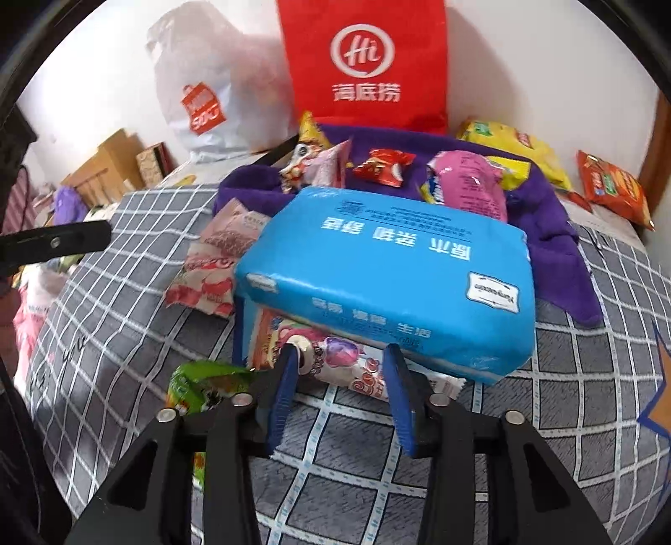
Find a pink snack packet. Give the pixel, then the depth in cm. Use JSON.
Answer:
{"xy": [336, 356], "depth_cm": 12.6}

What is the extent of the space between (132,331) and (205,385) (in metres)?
0.146

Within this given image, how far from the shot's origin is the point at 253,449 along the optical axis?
0.065 metres

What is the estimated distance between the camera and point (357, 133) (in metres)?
0.322

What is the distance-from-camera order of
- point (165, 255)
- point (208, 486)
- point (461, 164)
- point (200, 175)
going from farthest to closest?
point (200, 175)
point (165, 255)
point (461, 164)
point (208, 486)

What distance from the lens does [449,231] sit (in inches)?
4.94

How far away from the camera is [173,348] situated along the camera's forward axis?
0.533ft

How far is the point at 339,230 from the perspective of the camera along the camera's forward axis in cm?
13.4

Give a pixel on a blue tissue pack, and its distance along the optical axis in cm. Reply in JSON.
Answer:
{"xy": [386, 277], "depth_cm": 11.4}

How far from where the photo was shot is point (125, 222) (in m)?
0.302

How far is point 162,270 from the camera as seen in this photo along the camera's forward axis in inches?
8.66

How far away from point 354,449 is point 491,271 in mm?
114

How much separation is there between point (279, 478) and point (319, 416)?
4.3 cm

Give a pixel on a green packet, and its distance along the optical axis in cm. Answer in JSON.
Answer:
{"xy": [201, 386], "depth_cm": 9.9}

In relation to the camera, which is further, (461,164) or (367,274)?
(461,164)

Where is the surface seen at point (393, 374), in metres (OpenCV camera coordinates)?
(0.020, 0.034, 0.095)

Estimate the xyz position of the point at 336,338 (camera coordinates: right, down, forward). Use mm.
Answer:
(-2, 27, 131)

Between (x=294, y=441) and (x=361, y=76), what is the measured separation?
0.399 meters

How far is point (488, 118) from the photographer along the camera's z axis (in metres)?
0.323

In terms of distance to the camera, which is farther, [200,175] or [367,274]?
[200,175]
